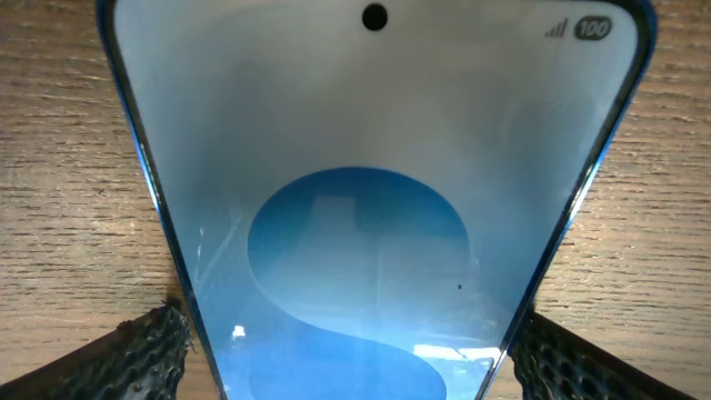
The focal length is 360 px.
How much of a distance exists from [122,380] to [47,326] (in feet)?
0.16

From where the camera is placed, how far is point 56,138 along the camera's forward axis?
0.07 meters

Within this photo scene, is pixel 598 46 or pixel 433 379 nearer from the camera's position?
pixel 598 46

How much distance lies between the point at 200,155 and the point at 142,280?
48 millimetres

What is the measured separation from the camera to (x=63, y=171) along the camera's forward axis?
0.07m

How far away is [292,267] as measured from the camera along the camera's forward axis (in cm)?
7.4

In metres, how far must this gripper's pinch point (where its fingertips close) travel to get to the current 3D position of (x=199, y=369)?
0.05

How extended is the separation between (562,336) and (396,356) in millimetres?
38

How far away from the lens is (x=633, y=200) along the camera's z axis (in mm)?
74

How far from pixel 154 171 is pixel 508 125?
59 mm

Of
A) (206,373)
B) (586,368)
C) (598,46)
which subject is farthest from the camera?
(206,373)

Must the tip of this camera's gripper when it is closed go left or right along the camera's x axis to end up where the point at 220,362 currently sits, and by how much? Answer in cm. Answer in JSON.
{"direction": "left", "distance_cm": 3.5}

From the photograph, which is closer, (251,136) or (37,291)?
(251,136)

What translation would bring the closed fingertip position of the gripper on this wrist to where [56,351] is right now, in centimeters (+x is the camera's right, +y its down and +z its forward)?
(-8.8, 1.1, 1.1)

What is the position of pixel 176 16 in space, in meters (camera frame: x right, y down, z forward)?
(-0.025, -0.025, 0.049)

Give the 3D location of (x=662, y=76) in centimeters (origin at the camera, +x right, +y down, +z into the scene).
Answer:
(5.1, -2.1, 6.0)

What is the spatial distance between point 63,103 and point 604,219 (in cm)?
10.8

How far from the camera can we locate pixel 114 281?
8.9 centimetres

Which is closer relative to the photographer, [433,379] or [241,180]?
[241,180]

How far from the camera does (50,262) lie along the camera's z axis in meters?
0.09

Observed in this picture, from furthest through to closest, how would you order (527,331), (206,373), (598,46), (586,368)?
(206,373)
(527,331)
(586,368)
(598,46)

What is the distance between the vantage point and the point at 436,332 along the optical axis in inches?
3.34

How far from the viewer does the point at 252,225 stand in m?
0.07

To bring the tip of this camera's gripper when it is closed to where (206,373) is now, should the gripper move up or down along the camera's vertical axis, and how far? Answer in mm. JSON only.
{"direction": "down", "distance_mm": 21}

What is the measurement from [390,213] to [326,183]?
0.01 meters

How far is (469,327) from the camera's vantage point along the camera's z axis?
0.274 ft

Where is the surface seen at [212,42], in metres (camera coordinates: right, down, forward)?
(-0.020, -0.022, 0.050)
